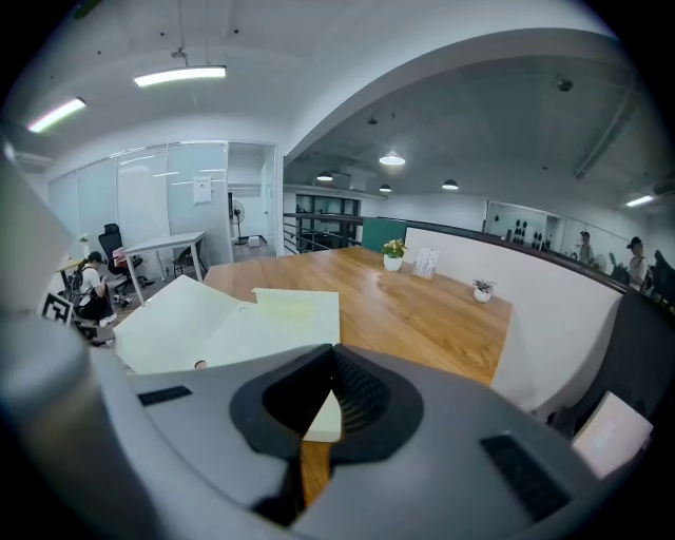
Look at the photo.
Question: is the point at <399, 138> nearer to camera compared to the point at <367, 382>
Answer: Nope.

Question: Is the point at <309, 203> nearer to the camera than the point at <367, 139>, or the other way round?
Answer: Closer: the point at <367, 139>

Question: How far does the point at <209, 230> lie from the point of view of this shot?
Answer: About 245 centimeters.

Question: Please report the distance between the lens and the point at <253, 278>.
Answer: Estimated at 61 centimeters.

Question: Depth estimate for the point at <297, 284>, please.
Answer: I'd say 58 centimeters.

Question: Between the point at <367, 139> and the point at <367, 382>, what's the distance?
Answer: Just about 498 centimeters.

